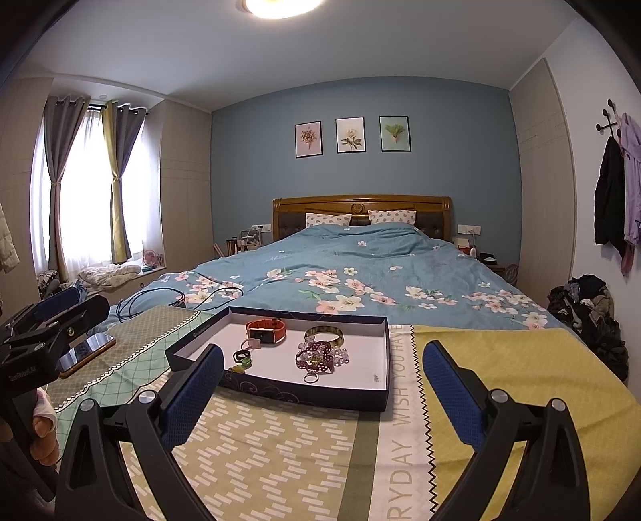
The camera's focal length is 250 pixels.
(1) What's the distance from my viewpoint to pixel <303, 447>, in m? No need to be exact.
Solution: Depth: 0.19 m.
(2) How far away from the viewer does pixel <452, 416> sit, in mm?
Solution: Roughly 73 mm from the viewpoint.
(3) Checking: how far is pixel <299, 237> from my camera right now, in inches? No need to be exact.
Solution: 83 in, roughly.
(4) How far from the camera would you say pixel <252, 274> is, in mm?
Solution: 1182 mm from the camera.
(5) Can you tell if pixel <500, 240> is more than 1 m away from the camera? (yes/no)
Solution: Yes.
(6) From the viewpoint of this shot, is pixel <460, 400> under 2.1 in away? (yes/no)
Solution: No.
